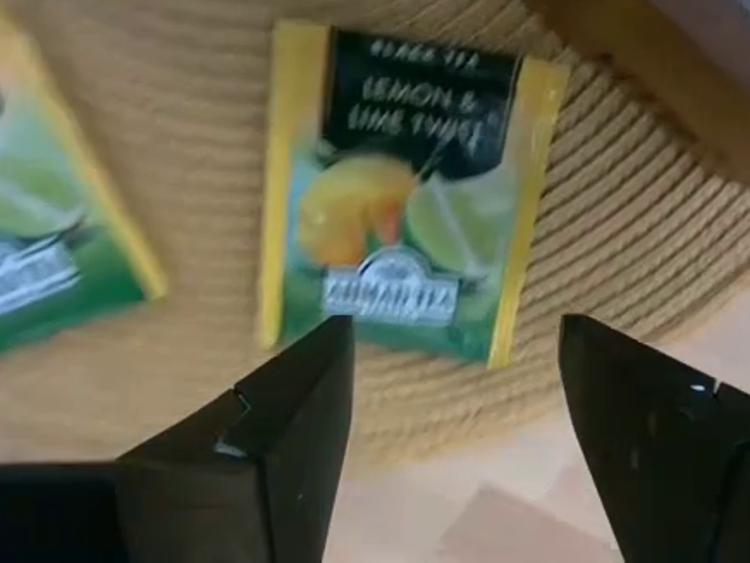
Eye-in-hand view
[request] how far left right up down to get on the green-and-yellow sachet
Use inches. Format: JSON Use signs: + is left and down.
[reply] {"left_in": 0.5, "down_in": -0.8}
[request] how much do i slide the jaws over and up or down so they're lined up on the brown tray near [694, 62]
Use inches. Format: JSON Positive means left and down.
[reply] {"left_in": -1.5, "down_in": -2.0}
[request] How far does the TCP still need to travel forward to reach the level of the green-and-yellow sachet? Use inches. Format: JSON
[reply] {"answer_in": 1.3}
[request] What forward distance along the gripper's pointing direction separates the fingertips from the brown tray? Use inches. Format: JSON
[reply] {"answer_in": 0.3}
